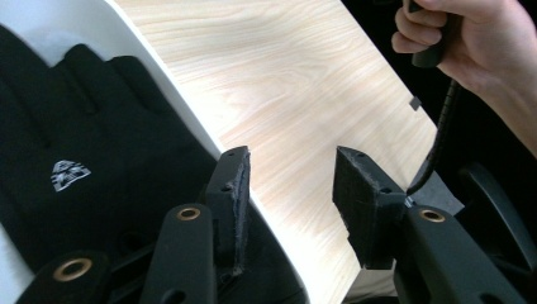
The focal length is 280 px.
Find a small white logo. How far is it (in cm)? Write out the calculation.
Pixel: (69, 174)
Opposite edges: (61, 161), (73, 182)
Apparent span = √((73 − 61)² + (182 − 161)²) = 24 px
Actual span ≈ 1.2 cm
Distance from the camera = focal length × actual span / apparent span = 280 × 1.2 / 24 = 14.0 cm
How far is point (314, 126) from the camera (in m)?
0.38
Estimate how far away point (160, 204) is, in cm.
13.9
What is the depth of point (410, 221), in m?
0.07
